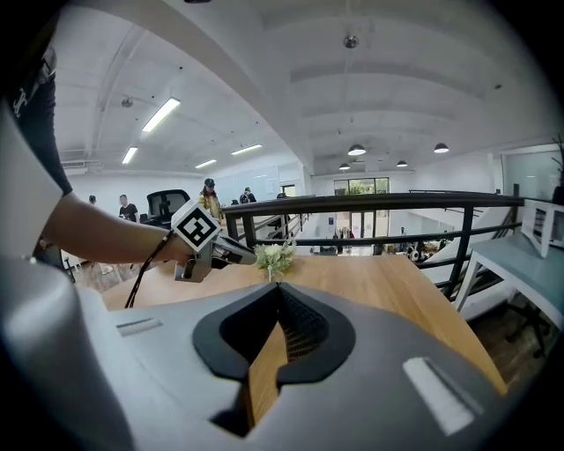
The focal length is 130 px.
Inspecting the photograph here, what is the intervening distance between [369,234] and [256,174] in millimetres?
7973

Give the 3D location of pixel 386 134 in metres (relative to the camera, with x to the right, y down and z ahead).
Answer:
(4.548, -3.739, 4.233)

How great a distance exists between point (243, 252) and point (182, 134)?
560.0 cm

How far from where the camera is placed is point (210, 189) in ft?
6.802

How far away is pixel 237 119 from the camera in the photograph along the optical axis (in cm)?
360.7

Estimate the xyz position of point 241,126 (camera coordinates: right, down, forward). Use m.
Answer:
(-1.389, -3.370, 4.062)

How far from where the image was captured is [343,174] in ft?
22.284

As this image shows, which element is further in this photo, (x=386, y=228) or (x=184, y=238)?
(x=386, y=228)

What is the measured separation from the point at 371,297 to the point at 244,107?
15.342ft

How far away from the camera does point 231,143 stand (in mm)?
5054

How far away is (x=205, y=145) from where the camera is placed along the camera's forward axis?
477.9 cm

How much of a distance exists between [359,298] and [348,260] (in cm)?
22.5

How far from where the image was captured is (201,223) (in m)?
0.219

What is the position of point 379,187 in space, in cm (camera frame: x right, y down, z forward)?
(560.2, -192.2, 645.6)

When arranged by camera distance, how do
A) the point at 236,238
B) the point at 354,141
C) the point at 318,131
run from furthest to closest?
the point at 354,141, the point at 318,131, the point at 236,238

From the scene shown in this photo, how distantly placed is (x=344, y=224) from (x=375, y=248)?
2.507 meters

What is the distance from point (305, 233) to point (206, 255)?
3.292m

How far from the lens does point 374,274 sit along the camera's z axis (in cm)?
38.9

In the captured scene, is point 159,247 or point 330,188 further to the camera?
point 330,188

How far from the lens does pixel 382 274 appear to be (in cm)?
37.9

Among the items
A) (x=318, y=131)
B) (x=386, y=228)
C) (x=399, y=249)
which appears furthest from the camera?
(x=386, y=228)

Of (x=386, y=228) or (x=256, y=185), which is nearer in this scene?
(x=256, y=185)

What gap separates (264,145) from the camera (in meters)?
5.302
